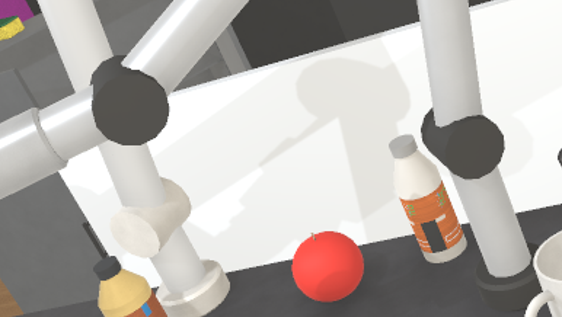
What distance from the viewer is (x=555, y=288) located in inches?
33.26

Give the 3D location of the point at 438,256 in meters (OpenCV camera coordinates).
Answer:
(0.182, 0.114, 1.117)

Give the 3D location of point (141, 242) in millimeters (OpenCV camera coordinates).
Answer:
(-167, 101, 1200)

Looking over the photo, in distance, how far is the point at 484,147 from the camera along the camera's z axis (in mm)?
913

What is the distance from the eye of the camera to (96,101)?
0.80 metres

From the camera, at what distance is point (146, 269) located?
1843 mm

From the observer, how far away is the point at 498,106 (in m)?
1.47

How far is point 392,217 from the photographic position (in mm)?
1631

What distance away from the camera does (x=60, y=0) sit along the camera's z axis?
1.06 meters

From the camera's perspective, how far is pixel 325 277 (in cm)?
110.1

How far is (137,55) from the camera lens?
2.679 feet
